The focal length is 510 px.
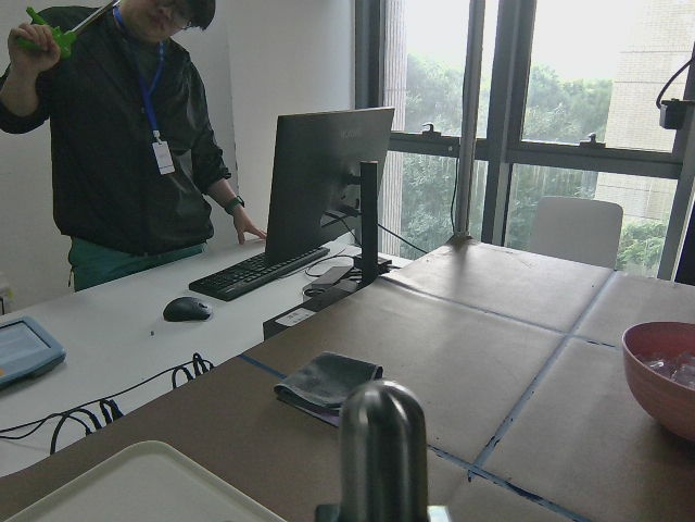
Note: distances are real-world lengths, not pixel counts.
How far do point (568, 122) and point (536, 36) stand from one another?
0.434m

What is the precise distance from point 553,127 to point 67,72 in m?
2.118

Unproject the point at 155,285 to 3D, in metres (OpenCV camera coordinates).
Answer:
(-0.506, 0.056, 1.331)

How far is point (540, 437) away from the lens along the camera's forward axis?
24.61 inches

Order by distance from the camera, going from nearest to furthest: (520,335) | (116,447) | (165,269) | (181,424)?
(116,447)
(181,424)
(520,335)
(165,269)

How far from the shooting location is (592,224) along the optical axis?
6.913 feet

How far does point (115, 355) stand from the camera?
1003 millimetres

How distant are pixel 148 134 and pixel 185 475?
1029 millimetres

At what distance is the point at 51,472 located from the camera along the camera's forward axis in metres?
0.565

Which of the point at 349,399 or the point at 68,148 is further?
the point at 68,148

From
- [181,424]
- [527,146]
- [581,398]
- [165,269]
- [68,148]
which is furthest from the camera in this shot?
[527,146]

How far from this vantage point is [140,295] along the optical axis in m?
1.278

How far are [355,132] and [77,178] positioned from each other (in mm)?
734

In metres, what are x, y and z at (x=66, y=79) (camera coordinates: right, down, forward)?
(-0.675, -0.442, 1.208)

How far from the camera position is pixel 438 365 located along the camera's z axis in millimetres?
782

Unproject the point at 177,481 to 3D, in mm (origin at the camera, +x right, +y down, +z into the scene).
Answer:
(-187, 237, 552)

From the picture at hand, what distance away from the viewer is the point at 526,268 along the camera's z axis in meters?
1.183

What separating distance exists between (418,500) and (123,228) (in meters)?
1.409

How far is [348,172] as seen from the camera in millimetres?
1244

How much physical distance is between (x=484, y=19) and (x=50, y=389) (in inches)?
48.58

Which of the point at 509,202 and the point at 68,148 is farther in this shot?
the point at 509,202

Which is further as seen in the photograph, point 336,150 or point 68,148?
point 68,148

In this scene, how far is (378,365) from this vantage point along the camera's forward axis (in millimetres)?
725
